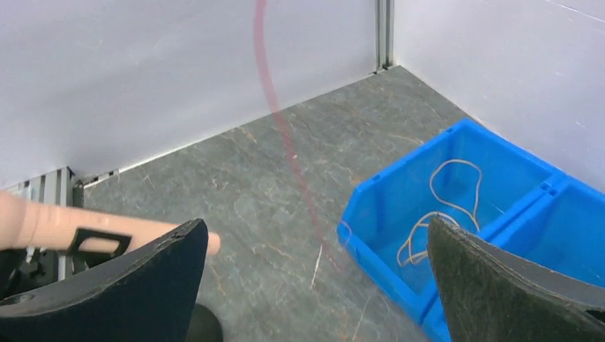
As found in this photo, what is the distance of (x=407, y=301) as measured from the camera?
419 millimetres

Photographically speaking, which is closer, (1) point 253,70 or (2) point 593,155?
(2) point 593,155

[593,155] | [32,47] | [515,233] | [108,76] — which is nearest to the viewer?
[515,233]

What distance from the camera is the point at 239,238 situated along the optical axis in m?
0.587

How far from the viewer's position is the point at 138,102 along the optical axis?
2.473 feet

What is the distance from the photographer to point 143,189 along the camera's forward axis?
69.8 cm

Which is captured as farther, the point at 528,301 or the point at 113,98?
the point at 113,98

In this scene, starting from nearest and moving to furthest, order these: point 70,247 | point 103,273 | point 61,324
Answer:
point 61,324 < point 103,273 < point 70,247

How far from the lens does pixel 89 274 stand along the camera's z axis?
93 mm

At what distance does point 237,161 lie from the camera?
714 mm

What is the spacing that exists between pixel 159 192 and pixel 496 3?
0.630 m

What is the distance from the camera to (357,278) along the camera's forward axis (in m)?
0.507

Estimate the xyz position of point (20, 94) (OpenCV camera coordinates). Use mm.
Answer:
(-476, -129, 665)

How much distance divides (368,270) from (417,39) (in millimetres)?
520

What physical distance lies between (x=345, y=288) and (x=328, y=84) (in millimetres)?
544

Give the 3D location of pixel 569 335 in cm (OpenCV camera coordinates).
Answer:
(4.7, 2.9, 6.3)

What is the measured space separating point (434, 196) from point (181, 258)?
50.9 centimetres

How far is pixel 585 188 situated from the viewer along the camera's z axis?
41.7 cm

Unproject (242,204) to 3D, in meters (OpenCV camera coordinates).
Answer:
(-0.099, 0.056, 0.635)

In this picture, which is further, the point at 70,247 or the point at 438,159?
the point at 438,159

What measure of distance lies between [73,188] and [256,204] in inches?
15.15

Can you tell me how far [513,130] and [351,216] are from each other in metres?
0.349

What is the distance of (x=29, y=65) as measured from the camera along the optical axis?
0.644 meters
